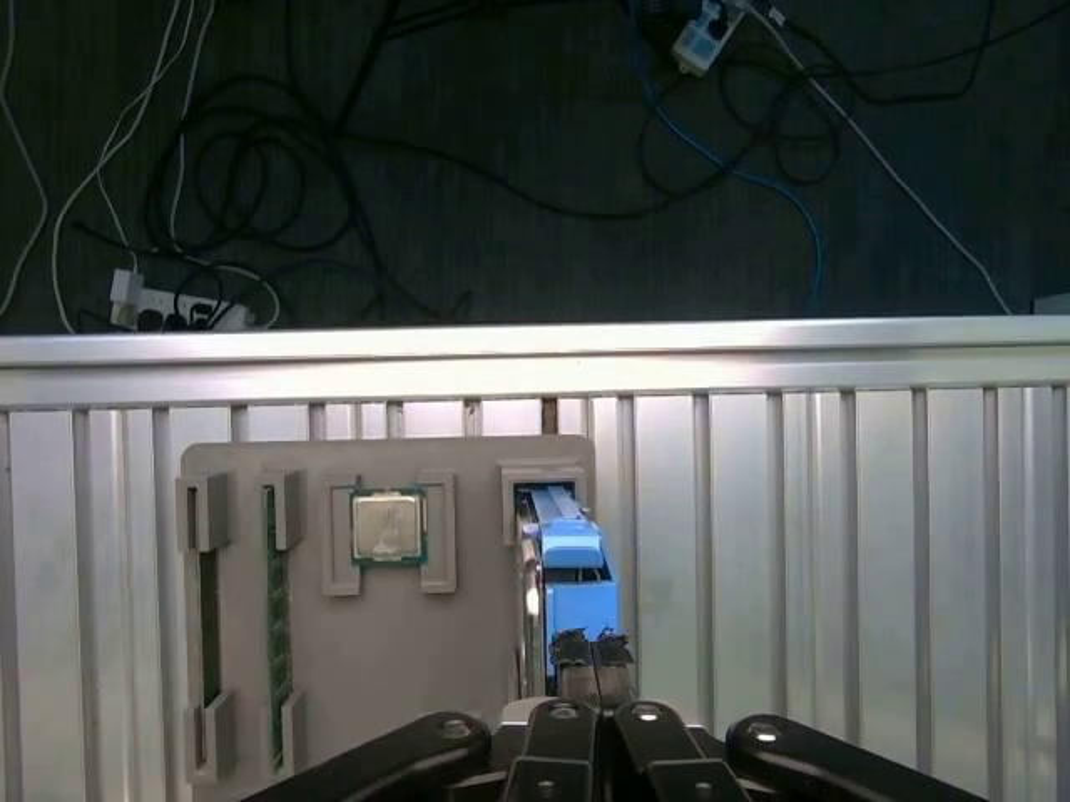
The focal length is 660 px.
To stack the processor chip @ (387, 527) on top of the disk, which way across the picture must the processor chip @ (387, 527) be moved, left or right?

Right.

For a vector drawn from the disk to the processor chip @ (387, 527) in image coordinates, does its horizontal component point right or left?

Left.

If this photo were converted to a disparity image with closer points shown lighter, which would be lighter, the disk or the processor chip @ (387, 527)?

The disk.

Pulled directly away from the camera, would the disk lead the way ahead of the processor chip @ (387, 527)?

No.

